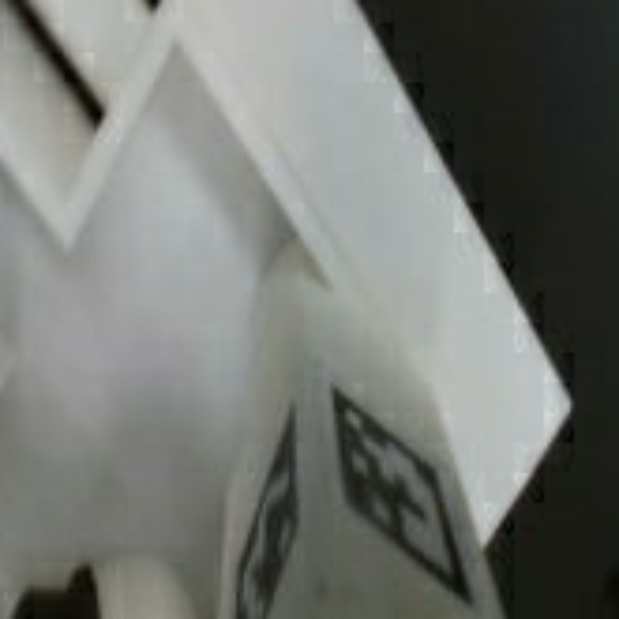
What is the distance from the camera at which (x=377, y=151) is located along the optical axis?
116 millimetres

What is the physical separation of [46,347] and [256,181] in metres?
0.057

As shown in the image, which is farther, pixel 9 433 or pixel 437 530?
pixel 9 433

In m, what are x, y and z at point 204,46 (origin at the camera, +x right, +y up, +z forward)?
(-0.019, 0.027, 0.110)

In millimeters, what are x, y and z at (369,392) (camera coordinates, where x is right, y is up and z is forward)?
(11, -8, 104)

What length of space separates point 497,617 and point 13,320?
0.388 feet

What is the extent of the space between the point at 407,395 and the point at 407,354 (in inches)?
0.45

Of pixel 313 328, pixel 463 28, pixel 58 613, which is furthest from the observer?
pixel 463 28

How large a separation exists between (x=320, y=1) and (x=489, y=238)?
64 mm

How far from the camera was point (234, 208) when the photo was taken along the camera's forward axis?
0.471 ft

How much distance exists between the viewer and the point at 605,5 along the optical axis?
142 mm

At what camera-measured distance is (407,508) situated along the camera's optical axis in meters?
0.087

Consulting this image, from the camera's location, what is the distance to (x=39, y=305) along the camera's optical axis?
5.69 inches

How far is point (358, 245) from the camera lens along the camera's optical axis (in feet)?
0.391

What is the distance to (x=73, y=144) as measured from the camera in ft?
0.419

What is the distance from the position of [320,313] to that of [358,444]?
2.6 cm

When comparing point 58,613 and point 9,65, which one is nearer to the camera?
point 58,613

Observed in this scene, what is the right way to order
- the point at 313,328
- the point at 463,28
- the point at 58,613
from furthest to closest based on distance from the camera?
the point at 463,28 > the point at 313,328 > the point at 58,613

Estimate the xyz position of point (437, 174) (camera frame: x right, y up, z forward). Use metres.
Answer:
(0.025, 0.015, 0.117)

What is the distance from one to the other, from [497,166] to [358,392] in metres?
0.065

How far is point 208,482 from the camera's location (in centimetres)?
15.8

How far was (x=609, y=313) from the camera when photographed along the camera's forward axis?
0.158 metres

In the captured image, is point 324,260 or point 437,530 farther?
point 324,260
